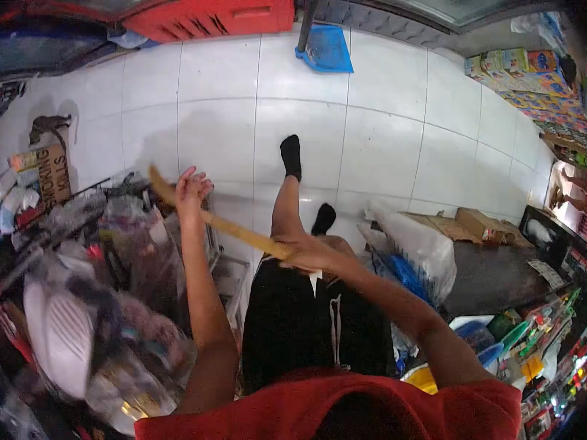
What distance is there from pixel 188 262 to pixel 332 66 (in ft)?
3.05

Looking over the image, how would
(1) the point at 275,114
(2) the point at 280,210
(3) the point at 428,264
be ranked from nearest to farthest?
(3) the point at 428,264, (2) the point at 280,210, (1) the point at 275,114

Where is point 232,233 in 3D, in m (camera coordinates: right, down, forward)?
(-0.154, 0.034, 0.562)

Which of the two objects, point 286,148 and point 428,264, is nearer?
point 428,264

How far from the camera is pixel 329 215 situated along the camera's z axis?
1.11 metres

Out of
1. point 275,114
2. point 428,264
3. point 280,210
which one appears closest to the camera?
point 428,264

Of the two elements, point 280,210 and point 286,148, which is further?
point 286,148

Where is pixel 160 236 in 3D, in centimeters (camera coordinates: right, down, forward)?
(-33.1, 4.3, 49.1)

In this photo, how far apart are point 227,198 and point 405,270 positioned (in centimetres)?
90.0

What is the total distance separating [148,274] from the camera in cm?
42.2

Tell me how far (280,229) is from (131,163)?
3.138ft

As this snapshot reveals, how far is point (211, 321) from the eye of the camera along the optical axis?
1.130 ft

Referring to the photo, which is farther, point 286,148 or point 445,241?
point 286,148

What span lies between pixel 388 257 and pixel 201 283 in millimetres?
538

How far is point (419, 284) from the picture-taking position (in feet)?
1.73

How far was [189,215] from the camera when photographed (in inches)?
15.01

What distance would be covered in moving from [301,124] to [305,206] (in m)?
0.39

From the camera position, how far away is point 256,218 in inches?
44.84

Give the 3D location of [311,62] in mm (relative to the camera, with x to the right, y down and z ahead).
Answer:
(86, -667, 784)

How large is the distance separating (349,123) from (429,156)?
1.548ft

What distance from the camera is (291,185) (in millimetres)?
849

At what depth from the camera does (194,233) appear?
1.233ft

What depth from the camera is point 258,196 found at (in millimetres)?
1085
